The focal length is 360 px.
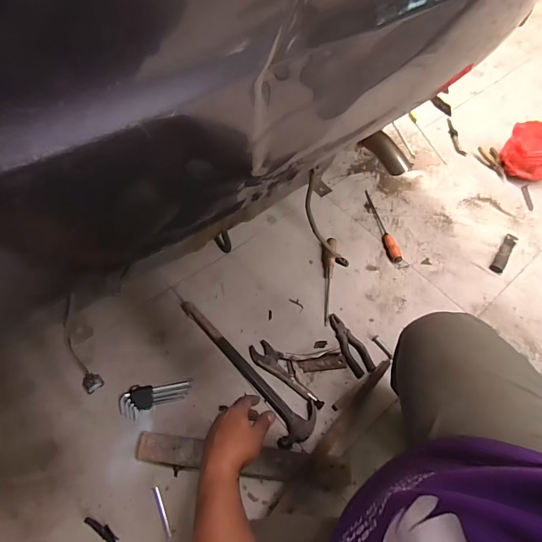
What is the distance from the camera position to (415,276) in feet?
3.489

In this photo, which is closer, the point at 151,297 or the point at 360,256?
the point at 151,297

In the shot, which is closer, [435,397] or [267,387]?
[435,397]

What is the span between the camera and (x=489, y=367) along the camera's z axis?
1.751ft

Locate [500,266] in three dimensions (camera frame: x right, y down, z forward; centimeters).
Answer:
(67.2, -0.9, 110.0)

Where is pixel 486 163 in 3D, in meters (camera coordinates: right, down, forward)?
(0.756, -0.376, 1.335)

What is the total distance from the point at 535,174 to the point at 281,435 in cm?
118.8

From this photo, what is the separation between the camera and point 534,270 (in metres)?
1.104

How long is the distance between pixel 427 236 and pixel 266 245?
50.3 cm

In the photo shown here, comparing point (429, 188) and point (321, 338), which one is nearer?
point (321, 338)

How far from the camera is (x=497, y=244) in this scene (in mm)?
1142

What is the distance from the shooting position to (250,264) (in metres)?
1.043

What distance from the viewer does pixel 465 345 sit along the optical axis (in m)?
0.559

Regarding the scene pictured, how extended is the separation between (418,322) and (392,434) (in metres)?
0.305

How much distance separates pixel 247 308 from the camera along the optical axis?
37.86 inches

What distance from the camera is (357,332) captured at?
955mm

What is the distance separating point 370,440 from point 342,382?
0.145 meters

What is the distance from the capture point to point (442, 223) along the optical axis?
3.878ft

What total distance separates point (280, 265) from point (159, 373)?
443mm

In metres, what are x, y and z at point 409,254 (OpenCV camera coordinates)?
(0.413, -0.047, 1.112)

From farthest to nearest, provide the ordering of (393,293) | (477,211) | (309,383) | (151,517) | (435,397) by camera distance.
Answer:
(477,211)
(393,293)
(309,383)
(151,517)
(435,397)

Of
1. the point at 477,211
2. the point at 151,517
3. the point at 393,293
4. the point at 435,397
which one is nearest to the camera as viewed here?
the point at 435,397

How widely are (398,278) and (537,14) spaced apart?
192.9cm
